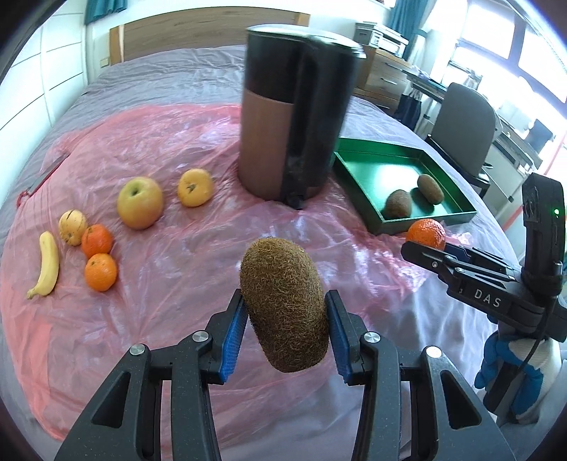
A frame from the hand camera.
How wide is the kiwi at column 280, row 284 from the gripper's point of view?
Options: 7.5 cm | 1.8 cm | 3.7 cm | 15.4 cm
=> 3.7 cm
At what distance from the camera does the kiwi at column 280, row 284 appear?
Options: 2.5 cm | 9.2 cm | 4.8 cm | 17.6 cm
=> 9.2 cm
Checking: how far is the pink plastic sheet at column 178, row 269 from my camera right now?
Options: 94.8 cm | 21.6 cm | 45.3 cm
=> 21.6 cm
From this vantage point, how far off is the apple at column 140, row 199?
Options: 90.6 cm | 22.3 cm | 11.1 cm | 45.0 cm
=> 22.3 cm
